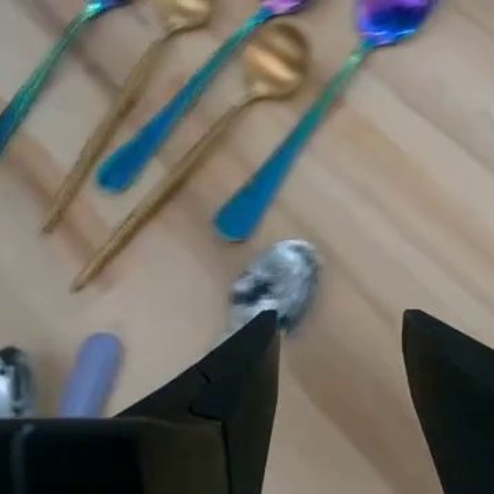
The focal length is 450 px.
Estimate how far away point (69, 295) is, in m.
0.22
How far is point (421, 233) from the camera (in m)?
0.22
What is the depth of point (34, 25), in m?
0.27
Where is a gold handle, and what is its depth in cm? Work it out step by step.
Position in the image: (139, 76)
Edge pixels: (42, 232), (168, 31)
Size in the image = √((168 − 42)² + (232 − 31)²) = 237 px
Physical size ≈ 13.8 cm
Distance = focal length × physical size / size in the image = 450 × 13.8 / 237 = 26.2 cm
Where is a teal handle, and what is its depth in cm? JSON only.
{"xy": [240, 214], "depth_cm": 22.6}
